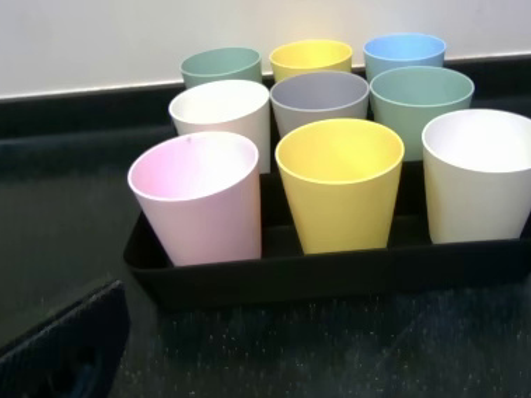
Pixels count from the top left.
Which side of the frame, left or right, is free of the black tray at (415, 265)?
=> left
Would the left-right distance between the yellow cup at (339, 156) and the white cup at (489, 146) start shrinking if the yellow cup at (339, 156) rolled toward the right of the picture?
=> yes
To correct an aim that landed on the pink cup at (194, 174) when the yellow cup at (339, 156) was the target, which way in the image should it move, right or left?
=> right
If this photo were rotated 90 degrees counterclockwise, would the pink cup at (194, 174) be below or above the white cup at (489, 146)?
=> below
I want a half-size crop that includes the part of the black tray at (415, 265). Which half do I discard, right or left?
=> left
